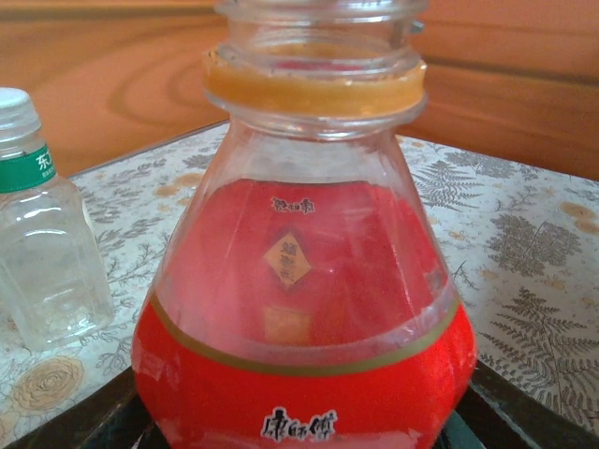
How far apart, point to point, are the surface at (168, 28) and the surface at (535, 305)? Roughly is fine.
61 cm
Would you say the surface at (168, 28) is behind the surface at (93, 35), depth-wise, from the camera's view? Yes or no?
yes
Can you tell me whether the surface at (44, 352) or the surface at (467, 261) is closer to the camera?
the surface at (44, 352)
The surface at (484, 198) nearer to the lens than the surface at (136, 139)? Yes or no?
yes
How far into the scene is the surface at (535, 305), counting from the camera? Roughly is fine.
30 cm
